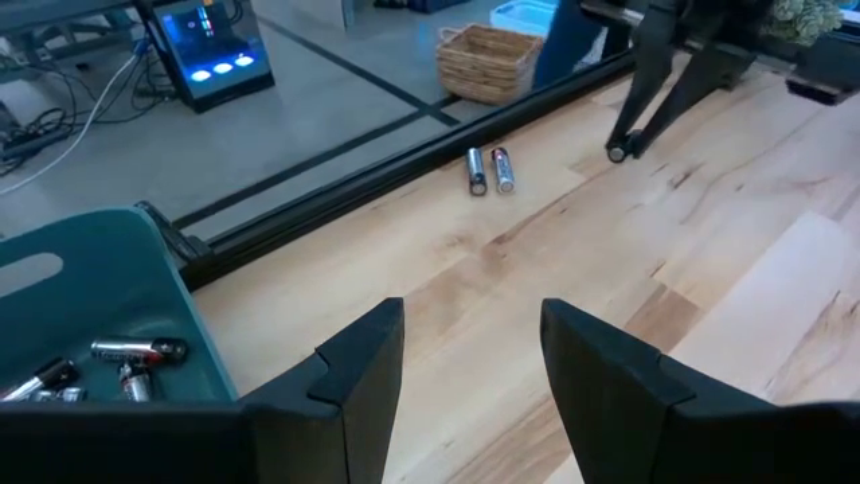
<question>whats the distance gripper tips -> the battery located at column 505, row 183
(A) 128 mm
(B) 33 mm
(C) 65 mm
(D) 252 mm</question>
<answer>(D) 252 mm</answer>
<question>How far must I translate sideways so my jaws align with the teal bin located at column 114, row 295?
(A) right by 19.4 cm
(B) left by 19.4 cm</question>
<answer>(B) left by 19.4 cm</answer>
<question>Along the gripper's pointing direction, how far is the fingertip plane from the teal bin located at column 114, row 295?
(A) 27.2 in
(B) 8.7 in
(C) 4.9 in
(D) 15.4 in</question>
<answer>(C) 4.9 in</answer>
